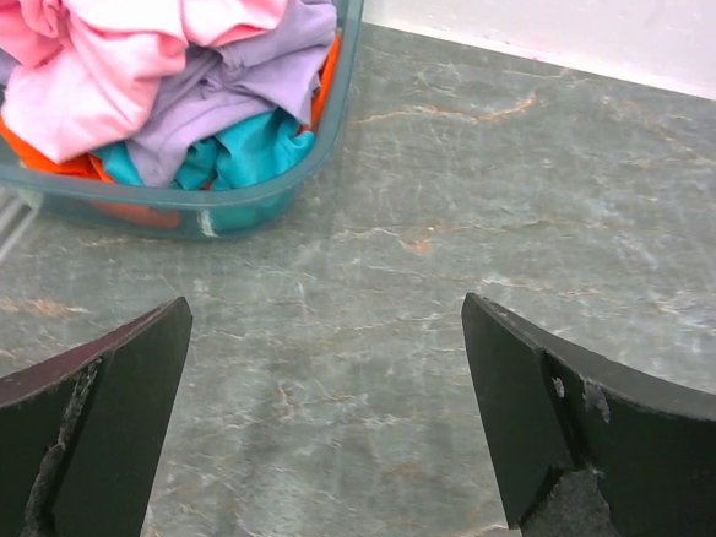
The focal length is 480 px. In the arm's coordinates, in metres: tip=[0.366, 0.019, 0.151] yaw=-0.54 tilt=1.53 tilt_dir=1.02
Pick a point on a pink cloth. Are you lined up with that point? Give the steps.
Pink cloth: pixel (96, 26)
Spot straight below the gripper: (304, 437)
Error right in the image ≈ -0.115 m
Error up in the image ≈ 0.156 m
Image right, in the arm's axes = (cos(yaw), sin(yaw)) = (cos(-0.54), sin(-0.54)) = (0.858, -0.514)
Image up, in the arm's axes = (-sin(yaw), cos(yaw)) = (0.514, 0.858)
Move = error right × image right + error up × image up = -0.115 × (0.858, -0.514) + 0.156 × (0.514, 0.858) = (-0.018, 0.193) m
New position = tip + move = (0.366, 0.019) + (-0.018, 0.193) = (0.348, 0.212) m
Distance to move = √((-0.018)² + 0.193²) = 0.194 m
Lined up (within 0.02 m)? 0.194 ≥ 0.02, so no
